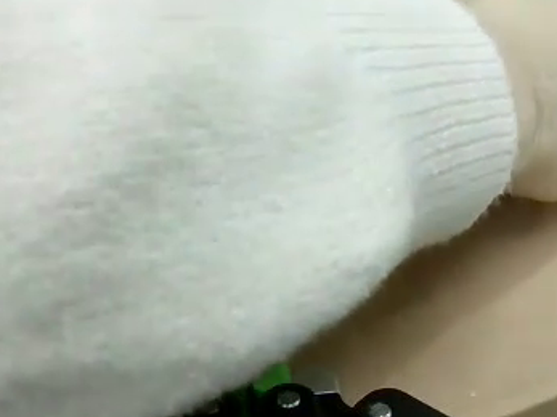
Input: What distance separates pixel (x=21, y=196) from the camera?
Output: 6.5 centimeters from the camera.
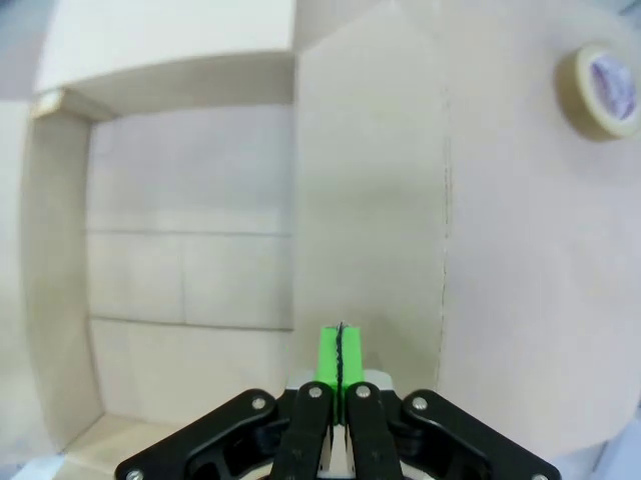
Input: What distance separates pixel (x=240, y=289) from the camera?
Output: 34.2 centimeters from the camera.
